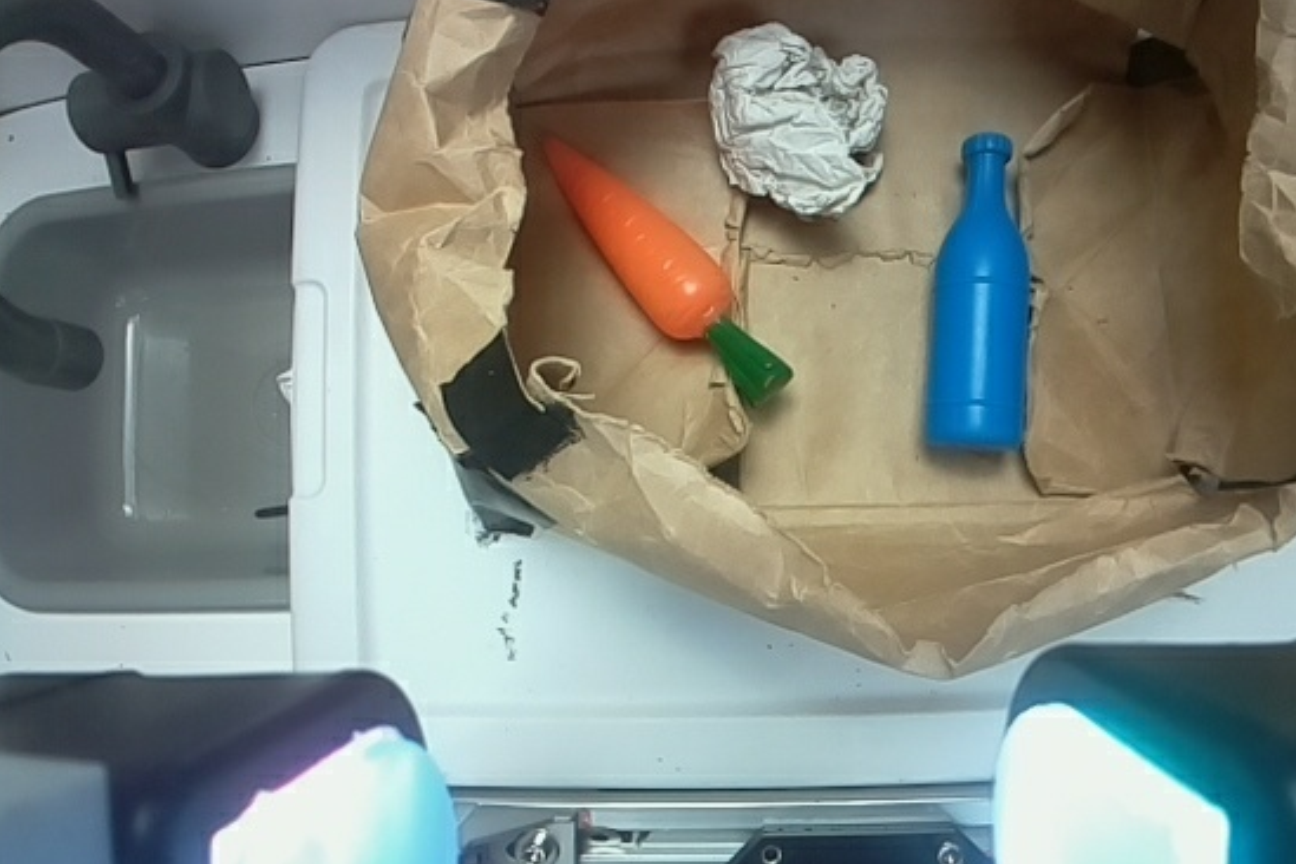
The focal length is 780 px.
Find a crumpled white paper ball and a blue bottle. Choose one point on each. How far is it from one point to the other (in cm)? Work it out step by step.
Crumpled white paper ball: at (794, 112), depth ≈ 24.7 cm
Blue bottle: at (980, 305), depth ≈ 25.5 cm
Gap across the image ≈ 8.7 cm
Depth gap = 25.5 − 24.7 = 0.8 cm
Straight-line distance = √(gap across the image² + depth gap²) = √(8.7² + 0.8²) = 8.7 cm
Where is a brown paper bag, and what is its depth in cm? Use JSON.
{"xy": [447, 175], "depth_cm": 18.8}
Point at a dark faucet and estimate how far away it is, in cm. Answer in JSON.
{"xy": [140, 93], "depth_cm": 27.8}
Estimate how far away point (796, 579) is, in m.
0.15
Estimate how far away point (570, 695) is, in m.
0.28
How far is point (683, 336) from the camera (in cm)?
26.7
